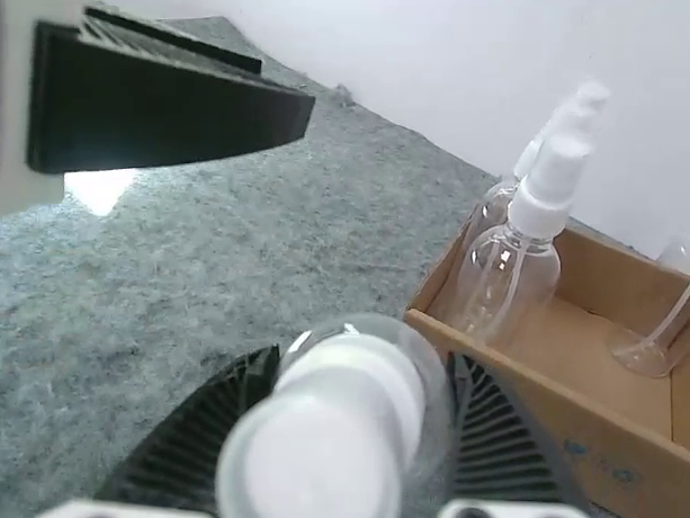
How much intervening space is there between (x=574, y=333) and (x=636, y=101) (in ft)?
0.707

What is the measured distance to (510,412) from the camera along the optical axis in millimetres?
99

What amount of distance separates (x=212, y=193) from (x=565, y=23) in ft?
1.082

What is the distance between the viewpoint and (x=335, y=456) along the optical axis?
68 mm

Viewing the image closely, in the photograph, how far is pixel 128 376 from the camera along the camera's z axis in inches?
9.87

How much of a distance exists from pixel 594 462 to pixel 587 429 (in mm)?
21

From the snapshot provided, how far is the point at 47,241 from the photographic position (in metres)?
0.311

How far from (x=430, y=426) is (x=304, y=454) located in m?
0.046

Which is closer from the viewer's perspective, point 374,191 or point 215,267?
point 215,267

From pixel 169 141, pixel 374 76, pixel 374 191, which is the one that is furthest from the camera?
pixel 374 76

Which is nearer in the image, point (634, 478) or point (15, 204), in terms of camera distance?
point (15, 204)

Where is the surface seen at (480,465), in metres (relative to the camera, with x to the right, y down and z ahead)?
(0.023, 0.036, 0.088)

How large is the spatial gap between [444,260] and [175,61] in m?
0.227

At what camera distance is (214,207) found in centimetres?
37.4

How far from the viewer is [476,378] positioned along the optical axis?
4.49 inches

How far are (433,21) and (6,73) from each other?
0.505 m

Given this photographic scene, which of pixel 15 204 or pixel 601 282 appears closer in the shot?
pixel 15 204

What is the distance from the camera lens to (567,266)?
357 millimetres

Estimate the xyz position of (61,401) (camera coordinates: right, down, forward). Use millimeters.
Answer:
(-130, 65, 235)

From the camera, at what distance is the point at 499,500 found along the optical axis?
0.079 metres

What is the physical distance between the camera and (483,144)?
527 mm

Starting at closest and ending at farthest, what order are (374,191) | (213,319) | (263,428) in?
1. (263,428)
2. (213,319)
3. (374,191)

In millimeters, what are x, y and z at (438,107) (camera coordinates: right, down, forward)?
(101, -163, 545)
